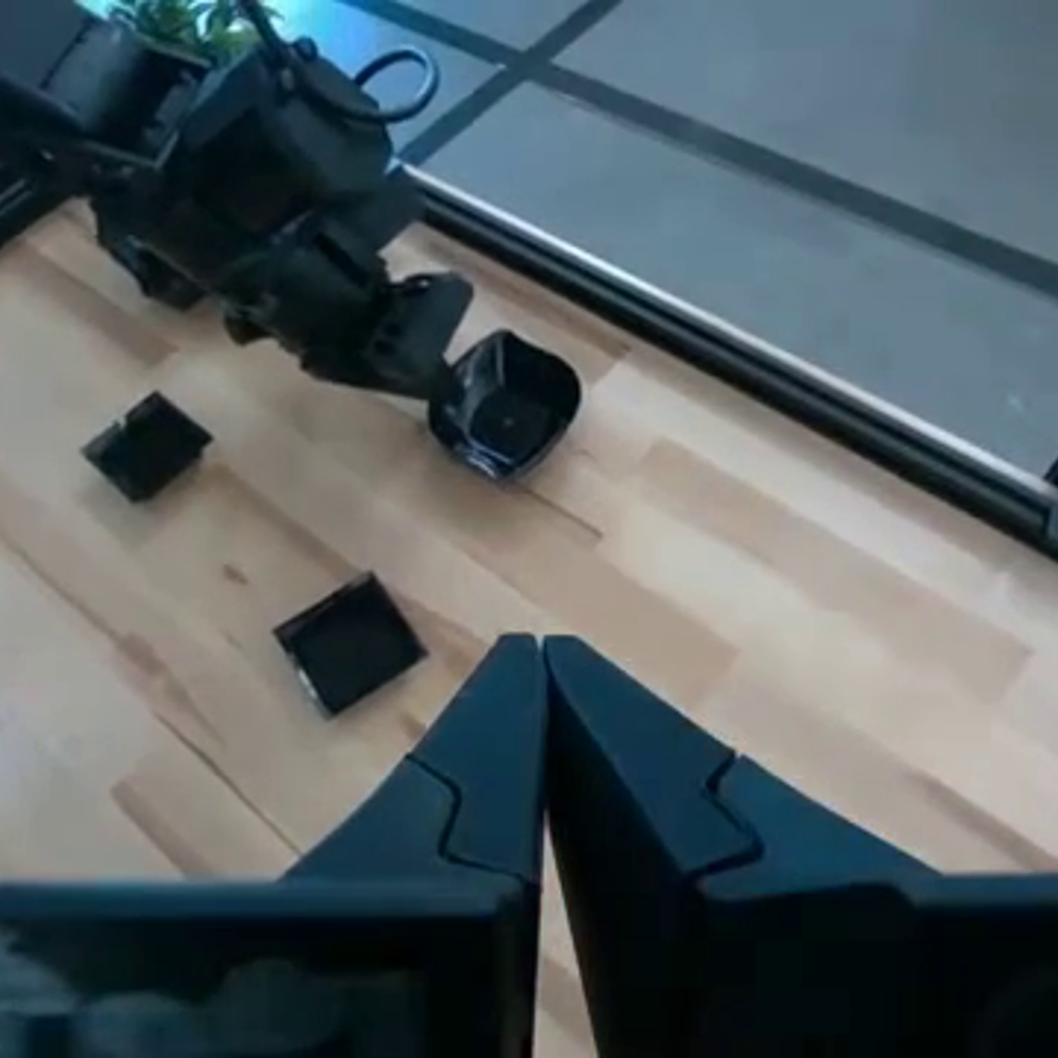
Can you estimate how wide the square black plate @ (351, 645) actually is? (Unit: centimetres) Roughly is fine.
6 cm
what is distance of the square black plate @ (351, 645) to the camera
(Unit: centimetres) Roughly is fine.
51 cm
